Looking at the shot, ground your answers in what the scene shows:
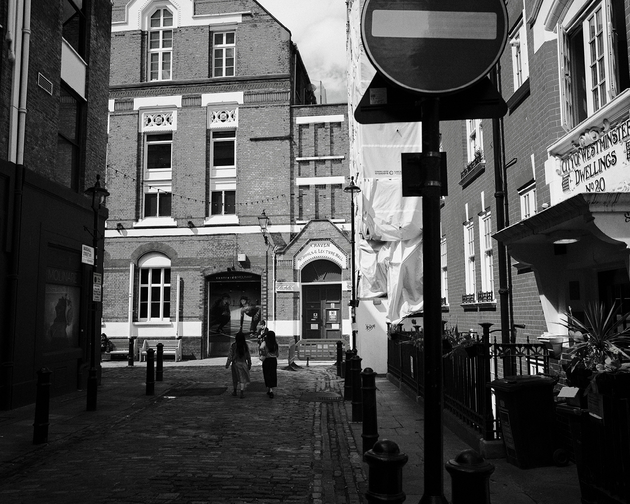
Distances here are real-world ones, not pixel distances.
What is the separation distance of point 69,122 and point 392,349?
10.2 meters

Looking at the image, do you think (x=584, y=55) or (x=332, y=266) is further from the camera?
(x=332, y=266)

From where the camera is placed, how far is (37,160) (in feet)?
41.4

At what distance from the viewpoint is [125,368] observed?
20766mm

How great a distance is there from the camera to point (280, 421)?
404 inches

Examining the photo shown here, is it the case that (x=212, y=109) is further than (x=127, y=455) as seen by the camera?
Yes

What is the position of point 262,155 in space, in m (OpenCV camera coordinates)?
(-2.43, -4.49, 26.91)

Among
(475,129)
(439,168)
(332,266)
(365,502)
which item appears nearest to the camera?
(439,168)

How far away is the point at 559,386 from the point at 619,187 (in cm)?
277

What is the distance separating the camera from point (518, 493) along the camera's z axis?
213 inches

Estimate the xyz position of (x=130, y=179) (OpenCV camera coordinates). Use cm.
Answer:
(-874, -344, 2733)

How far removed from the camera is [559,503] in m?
5.02

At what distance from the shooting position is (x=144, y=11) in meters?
28.2

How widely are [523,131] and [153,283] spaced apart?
69.7 feet

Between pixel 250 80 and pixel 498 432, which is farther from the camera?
pixel 250 80

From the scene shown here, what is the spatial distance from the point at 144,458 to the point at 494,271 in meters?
6.86

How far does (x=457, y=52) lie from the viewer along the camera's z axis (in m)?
3.10

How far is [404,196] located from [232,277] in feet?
78.8

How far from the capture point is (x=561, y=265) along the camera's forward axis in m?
7.84

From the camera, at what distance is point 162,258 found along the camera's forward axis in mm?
27016

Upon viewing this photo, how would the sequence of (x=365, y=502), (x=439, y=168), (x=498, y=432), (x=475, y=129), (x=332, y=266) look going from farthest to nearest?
(x=332, y=266)
(x=475, y=129)
(x=498, y=432)
(x=365, y=502)
(x=439, y=168)

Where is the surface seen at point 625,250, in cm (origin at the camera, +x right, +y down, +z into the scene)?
(318, -1, 591)

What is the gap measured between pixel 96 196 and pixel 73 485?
827cm
